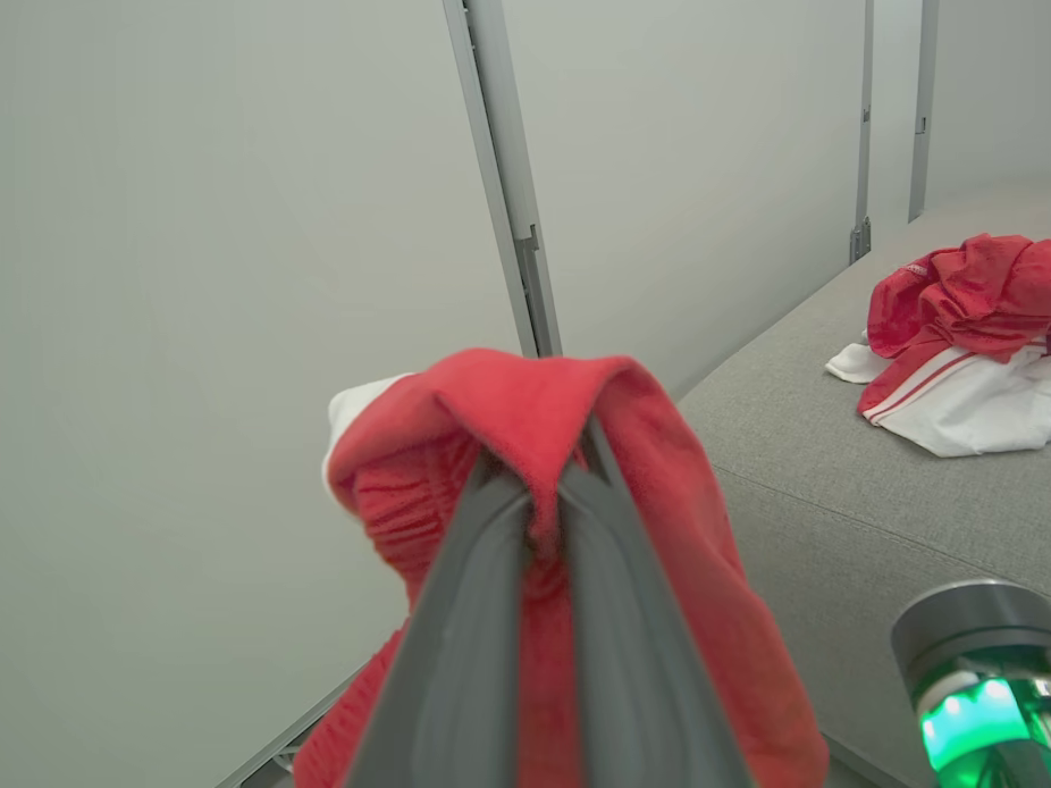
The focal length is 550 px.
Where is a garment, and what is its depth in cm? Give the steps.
Pixel: (973, 358)
Opposite edges: (960, 454), (962, 243)
Size in pixels = √((962 − 960)² + (454 − 243)²) = 211 px
Real size ≈ 16.5 cm
Depth = focal length × real size ÷ size in pixels = 550 × 16.5 ÷ 211 = 43.0 cm
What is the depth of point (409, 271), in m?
0.622
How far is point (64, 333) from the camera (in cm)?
42.2
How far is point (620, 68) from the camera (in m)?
0.778
